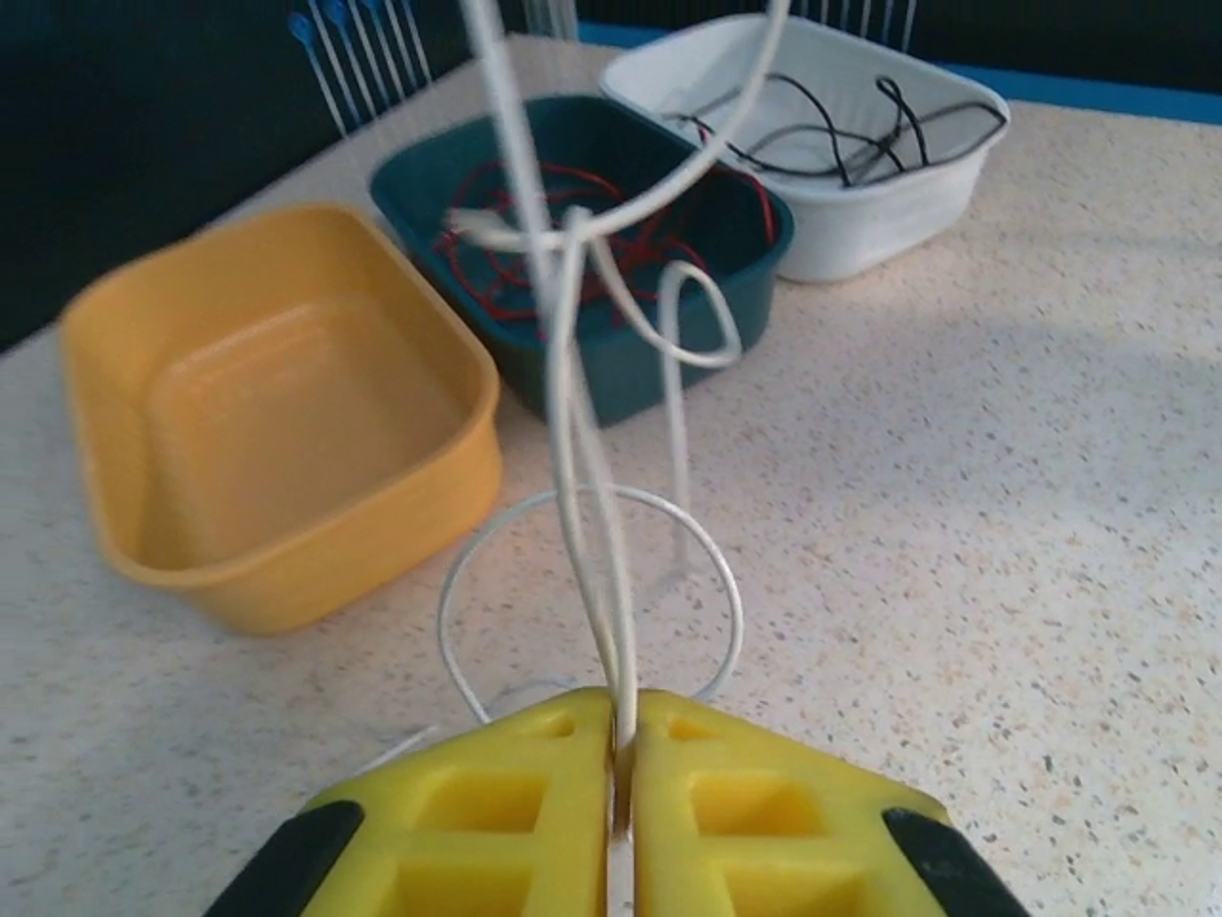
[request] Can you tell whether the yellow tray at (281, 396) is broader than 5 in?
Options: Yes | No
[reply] Yes
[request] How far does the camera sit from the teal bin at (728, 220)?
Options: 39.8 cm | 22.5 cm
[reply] 39.8 cm
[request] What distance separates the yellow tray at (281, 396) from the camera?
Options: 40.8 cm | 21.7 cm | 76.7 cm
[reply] 40.8 cm
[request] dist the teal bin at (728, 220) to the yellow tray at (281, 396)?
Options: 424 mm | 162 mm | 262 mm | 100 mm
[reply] 262 mm
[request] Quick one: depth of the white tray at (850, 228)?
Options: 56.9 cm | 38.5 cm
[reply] 38.5 cm
